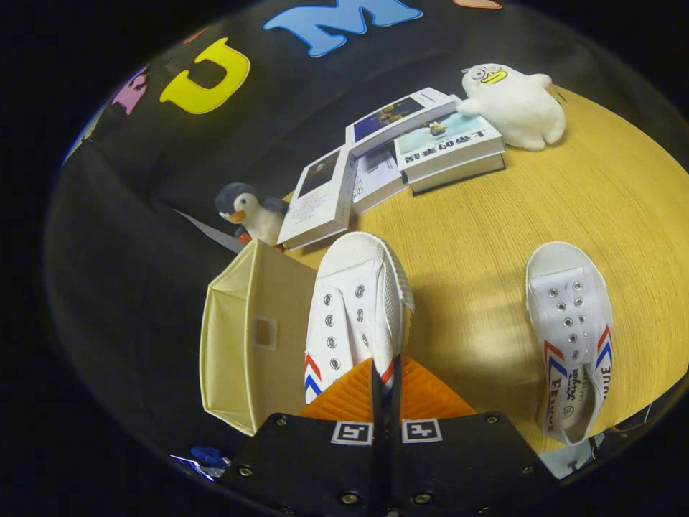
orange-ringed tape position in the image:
No orange-ringed tape in view
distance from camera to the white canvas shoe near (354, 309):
150 mm
